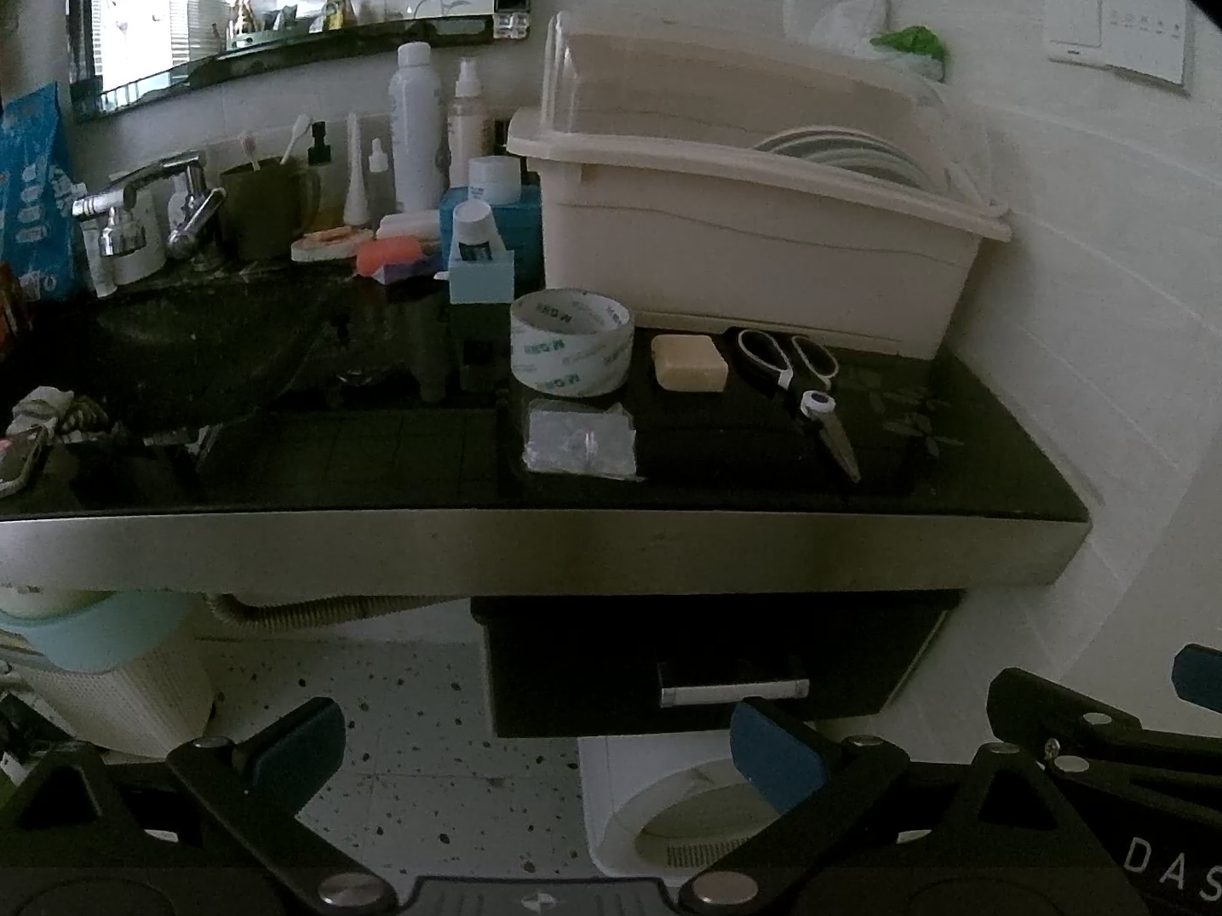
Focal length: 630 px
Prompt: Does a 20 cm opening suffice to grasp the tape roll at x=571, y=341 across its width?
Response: yes

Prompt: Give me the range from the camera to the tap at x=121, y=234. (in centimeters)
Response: 42.0 cm

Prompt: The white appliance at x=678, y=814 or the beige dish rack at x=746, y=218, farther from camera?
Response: the white appliance

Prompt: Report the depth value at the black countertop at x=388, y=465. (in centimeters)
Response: 34.4 cm

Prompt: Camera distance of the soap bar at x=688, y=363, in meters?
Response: 0.400 m

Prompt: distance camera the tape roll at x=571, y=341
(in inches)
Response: 14.6 in

